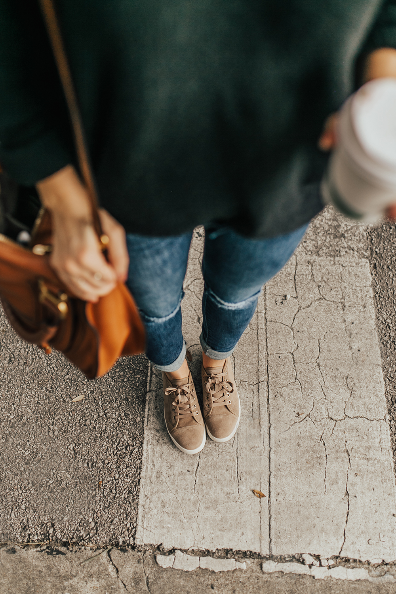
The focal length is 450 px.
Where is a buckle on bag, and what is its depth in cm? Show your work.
Pixel: (53, 298)
Opposite edges: (38, 281), (67, 312)
Apparent span = sqrt((67 - 38)^2 + (312 - 281)^2) = 42 px
True span ≈ 5.9 cm
Distance from the camera = focal length * true span / apparent span = 450 * 5.9 / 42 = 63.2 cm
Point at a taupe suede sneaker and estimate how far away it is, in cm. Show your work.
Pixel: (183, 414)
Opposite edges: (163, 371), (193, 453)
Apparent span = sqrt((193 - 163)^2 + (453 - 371)^2) = 87 px
True span ≈ 21.1 cm
Distance from the camera = focal length * true span / apparent span = 450 * 21.1 / 87 = 109.1 cm
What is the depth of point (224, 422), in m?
1.086
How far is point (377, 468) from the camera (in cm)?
108.2
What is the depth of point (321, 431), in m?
1.117
